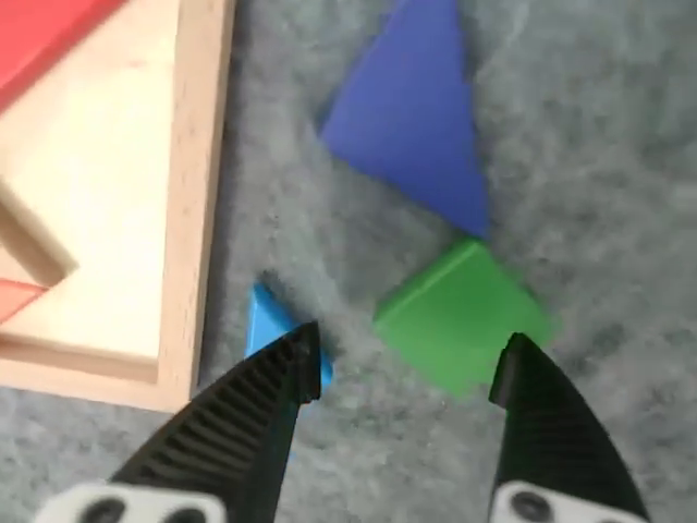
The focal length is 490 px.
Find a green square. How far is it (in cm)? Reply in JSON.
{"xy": [451, 318], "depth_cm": 13.0}
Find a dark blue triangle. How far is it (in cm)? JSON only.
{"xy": [400, 125], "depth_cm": 10.9}
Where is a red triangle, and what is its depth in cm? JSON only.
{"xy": [39, 29], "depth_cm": 10.1}
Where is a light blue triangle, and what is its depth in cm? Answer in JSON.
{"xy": [272, 321], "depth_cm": 13.0}
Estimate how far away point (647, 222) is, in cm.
12.5
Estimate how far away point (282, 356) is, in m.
0.110
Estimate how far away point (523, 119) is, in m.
0.116
